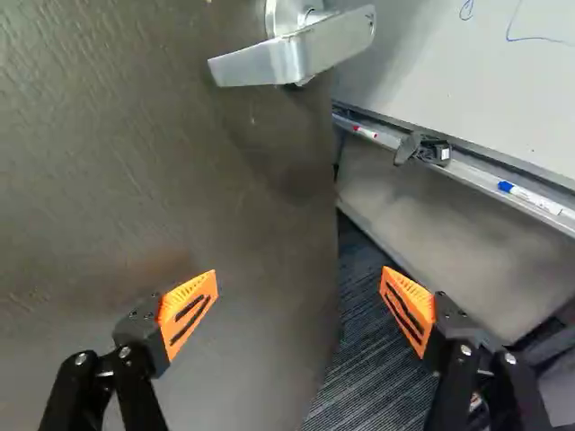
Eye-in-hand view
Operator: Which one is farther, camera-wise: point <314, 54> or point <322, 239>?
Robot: Point <322, 239>
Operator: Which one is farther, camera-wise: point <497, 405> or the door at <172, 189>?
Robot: The door at <172, 189>
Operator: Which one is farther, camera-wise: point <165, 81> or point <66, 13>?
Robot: Point <165, 81>
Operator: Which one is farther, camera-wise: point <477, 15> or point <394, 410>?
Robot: Point <394, 410>
